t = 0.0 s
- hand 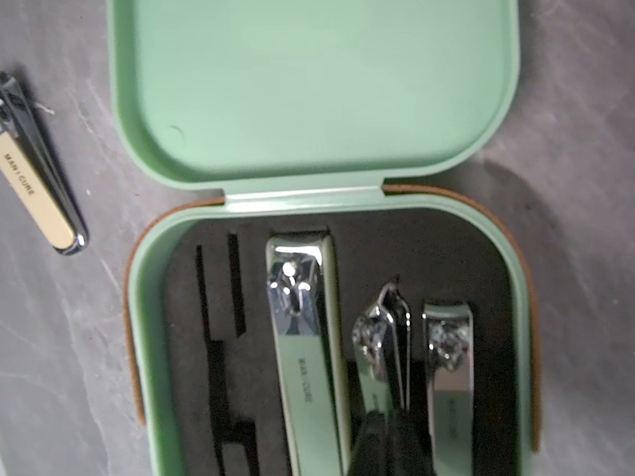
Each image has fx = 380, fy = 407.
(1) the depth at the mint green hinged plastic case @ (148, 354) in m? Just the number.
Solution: 0.13
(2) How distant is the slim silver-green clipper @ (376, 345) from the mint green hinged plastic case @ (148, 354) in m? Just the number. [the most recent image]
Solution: 0.07
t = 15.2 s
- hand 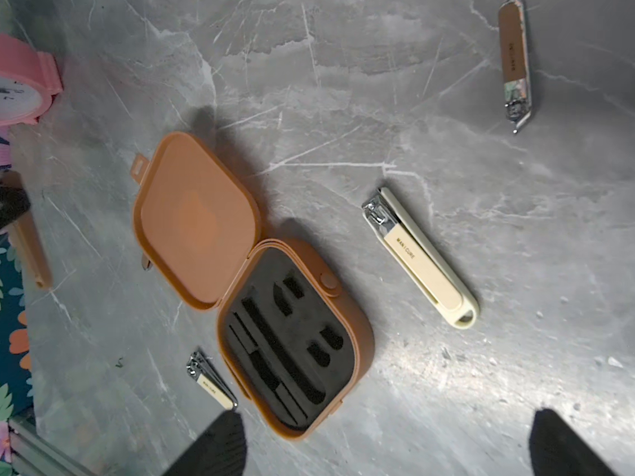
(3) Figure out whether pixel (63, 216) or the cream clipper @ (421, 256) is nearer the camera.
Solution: cream clipper @ (421, 256)
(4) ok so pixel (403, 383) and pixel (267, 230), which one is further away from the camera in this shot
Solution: pixel (267, 230)
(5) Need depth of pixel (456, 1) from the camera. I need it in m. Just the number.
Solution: 0.18
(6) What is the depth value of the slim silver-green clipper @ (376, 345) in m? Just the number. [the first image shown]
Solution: 0.10
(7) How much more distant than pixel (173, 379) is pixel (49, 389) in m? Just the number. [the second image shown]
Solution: 0.16
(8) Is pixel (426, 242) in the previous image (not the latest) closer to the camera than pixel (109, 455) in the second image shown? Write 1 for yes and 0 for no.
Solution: 1
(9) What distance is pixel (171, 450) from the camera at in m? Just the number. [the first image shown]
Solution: 0.13
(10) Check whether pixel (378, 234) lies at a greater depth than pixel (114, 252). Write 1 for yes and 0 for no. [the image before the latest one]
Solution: 0
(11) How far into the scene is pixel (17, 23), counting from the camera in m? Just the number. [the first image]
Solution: 0.13
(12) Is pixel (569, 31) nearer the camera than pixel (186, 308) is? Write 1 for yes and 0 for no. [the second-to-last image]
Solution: 1
